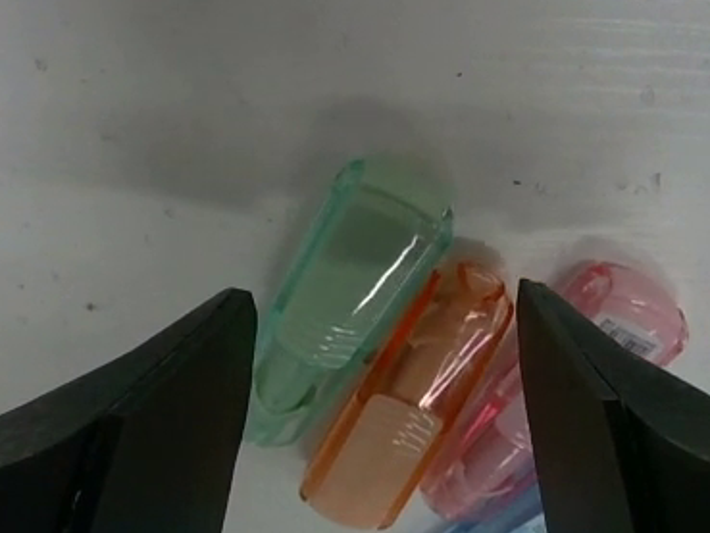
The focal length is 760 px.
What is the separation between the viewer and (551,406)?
11.5 cm

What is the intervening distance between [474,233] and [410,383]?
0.039 m

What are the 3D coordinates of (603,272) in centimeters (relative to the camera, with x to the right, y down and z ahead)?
(5.3, 0.1, 15.9)

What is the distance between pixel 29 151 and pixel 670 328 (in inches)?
5.68

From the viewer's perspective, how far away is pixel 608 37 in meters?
0.136

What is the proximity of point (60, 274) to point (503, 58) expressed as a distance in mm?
118

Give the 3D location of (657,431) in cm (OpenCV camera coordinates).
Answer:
(3.0, 1.7, 7.6)

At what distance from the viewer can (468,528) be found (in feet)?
0.703

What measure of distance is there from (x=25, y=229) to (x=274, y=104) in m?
0.071

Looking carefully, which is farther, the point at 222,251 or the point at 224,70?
the point at 222,251

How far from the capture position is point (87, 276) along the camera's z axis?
0.189m

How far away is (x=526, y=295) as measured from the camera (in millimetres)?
141

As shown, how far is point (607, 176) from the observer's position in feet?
0.498

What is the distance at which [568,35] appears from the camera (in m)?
0.137

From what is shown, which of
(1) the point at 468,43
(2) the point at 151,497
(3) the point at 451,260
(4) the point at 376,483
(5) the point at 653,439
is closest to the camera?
(5) the point at 653,439

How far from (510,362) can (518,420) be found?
16 mm

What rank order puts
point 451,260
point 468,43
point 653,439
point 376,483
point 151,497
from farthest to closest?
point 376,483 > point 451,260 > point 468,43 > point 151,497 > point 653,439

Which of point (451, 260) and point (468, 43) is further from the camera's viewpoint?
point (451, 260)

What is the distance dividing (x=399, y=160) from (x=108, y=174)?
0.065 m

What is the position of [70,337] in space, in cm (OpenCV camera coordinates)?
(-7.2, 1.8, 20.1)

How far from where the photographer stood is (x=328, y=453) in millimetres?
197

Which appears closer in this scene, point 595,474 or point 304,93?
point 595,474

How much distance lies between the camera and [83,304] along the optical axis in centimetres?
19.4
